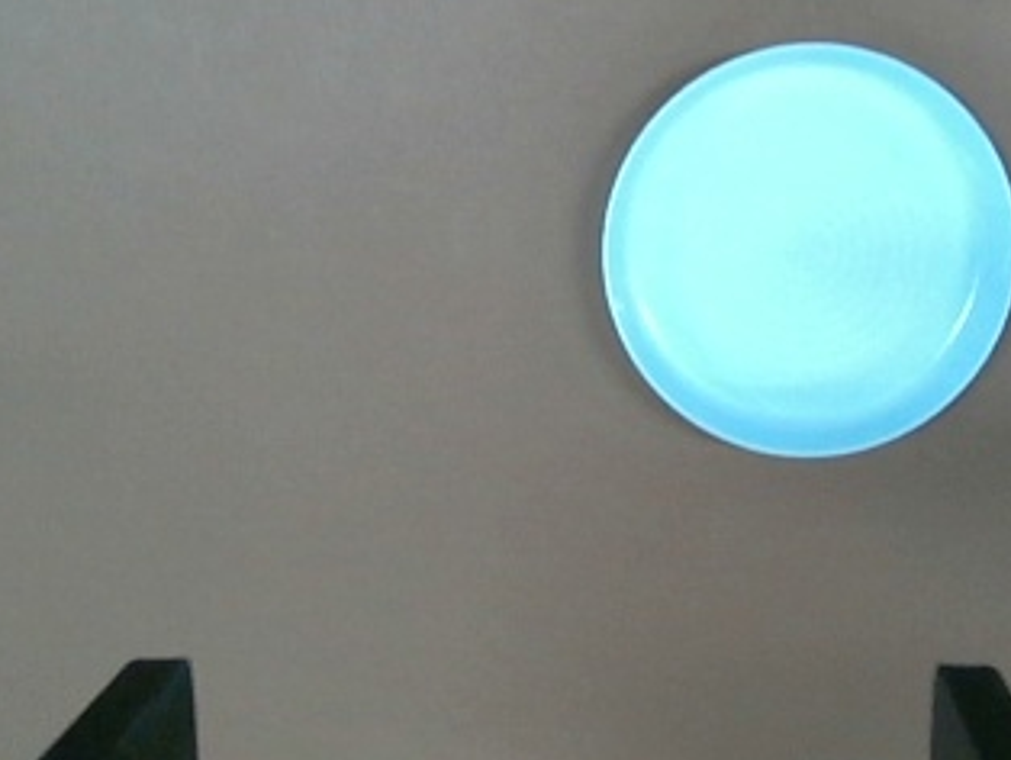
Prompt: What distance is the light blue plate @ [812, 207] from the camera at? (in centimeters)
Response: around 56.8 centimeters

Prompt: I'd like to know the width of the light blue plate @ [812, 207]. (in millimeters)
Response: around 186 millimeters

